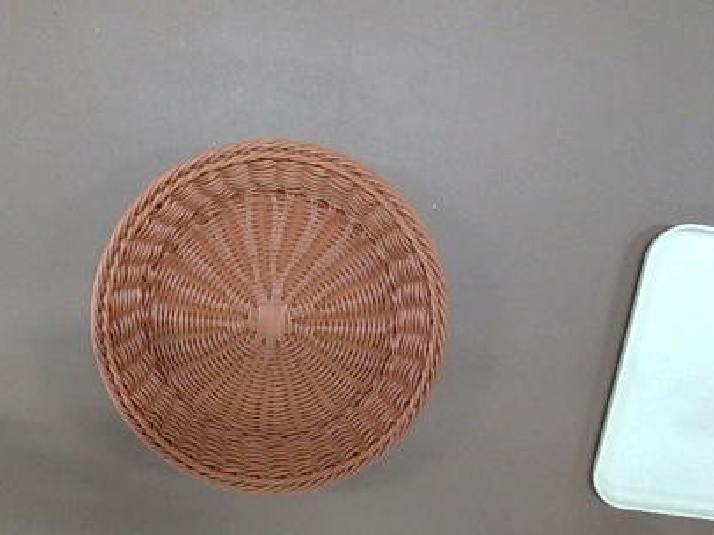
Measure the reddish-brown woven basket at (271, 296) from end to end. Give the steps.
Actual size: about 28.9 cm
Edges: (94, 316), (447, 316)
Size in the image = 447 - 94 = 353 px
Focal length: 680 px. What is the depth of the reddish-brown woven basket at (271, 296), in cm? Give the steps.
Depth = focal length * actual size / size in the image = 680 * 28.9 / 353 = 55.7 cm
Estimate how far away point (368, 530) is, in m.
0.654
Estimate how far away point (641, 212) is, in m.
0.591
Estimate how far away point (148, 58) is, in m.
0.572
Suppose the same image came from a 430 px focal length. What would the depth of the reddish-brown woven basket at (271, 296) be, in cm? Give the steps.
Depth = focal length * actual size / size in the image = 430 * 28.9 / 353 = 35.2 cm
